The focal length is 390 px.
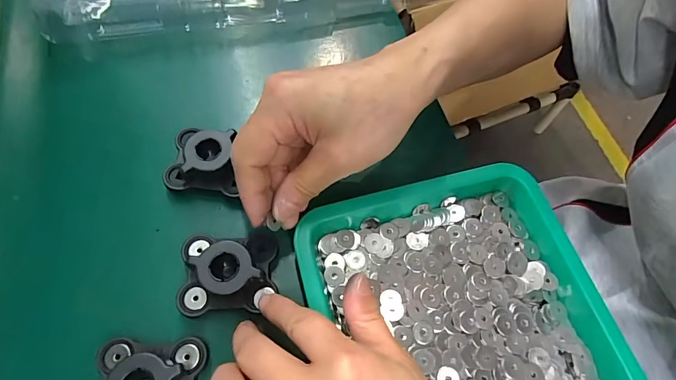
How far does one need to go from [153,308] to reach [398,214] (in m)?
0.203

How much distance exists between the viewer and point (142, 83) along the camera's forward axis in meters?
0.330

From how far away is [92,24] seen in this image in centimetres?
31.8

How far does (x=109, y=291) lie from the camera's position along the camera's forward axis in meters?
0.302

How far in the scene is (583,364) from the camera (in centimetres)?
24.2

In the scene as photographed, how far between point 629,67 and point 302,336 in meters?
0.297

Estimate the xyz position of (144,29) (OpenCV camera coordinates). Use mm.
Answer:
(-161, -133, 325)

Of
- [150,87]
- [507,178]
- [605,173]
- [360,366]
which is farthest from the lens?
[605,173]

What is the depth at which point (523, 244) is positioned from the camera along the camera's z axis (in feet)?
0.892

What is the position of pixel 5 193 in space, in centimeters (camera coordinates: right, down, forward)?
(-24.2, 0.2, 28.6)

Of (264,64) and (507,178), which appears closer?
(507,178)

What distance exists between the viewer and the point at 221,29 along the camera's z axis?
0.337 metres

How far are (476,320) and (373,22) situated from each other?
270mm

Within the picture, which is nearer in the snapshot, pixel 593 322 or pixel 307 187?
pixel 307 187

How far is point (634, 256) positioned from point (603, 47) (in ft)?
0.615

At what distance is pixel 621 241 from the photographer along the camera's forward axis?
14.41 inches

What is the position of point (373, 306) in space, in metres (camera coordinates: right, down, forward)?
(0.019, 0.062, 0.209)

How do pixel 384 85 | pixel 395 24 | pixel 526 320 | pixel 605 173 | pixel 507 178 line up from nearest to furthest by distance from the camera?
pixel 384 85 < pixel 526 320 < pixel 507 178 < pixel 395 24 < pixel 605 173

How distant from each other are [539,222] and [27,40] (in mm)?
413

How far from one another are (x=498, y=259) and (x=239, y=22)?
28.3 centimetres

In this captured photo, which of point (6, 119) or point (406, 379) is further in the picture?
point (6, 119)

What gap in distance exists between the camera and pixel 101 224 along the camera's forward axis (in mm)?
310

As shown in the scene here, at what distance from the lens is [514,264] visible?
26.4cm
